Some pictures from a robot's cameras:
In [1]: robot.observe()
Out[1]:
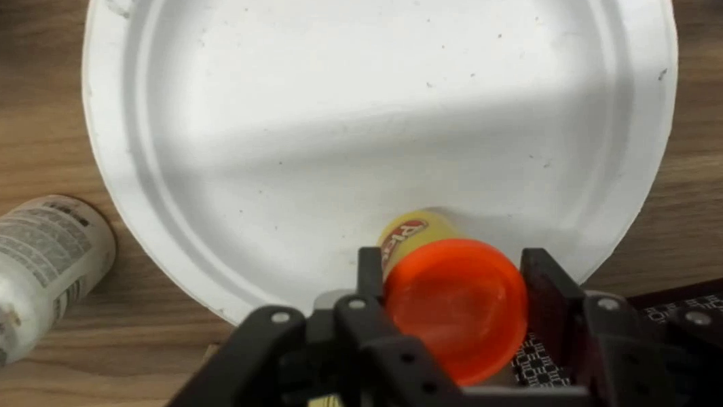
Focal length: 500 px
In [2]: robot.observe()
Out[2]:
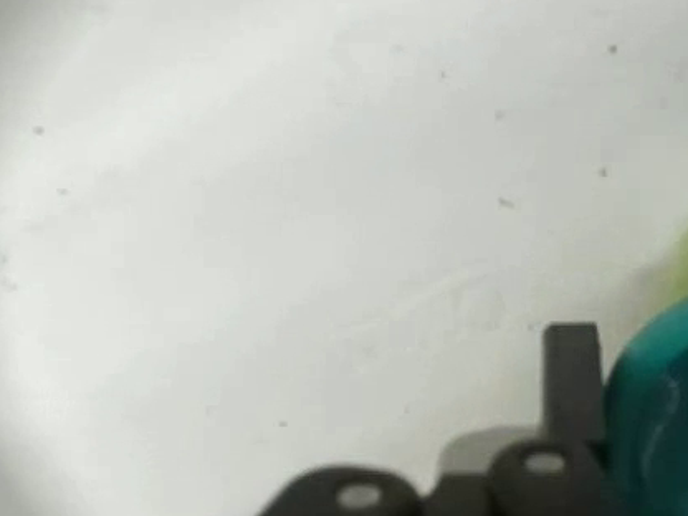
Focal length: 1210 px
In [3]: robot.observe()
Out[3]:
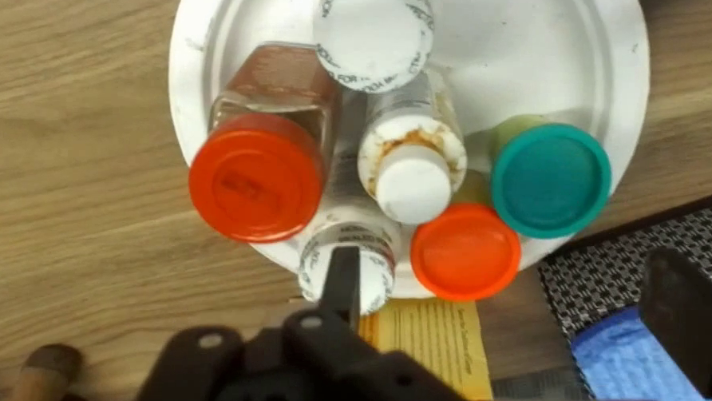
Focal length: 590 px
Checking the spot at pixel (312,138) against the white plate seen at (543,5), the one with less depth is the spot at pixel (312,138).
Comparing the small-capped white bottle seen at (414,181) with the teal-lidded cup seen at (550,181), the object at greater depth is the teal-lidded cup.
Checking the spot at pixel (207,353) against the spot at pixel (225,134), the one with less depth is the spot at pixel (207,353).
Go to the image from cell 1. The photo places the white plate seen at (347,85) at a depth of 20.0cm.
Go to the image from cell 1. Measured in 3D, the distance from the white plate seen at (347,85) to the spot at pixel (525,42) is 7.1cm.
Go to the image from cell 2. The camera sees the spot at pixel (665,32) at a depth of 18.4cm.
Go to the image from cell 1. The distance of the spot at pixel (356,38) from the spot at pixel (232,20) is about 4.7cm.
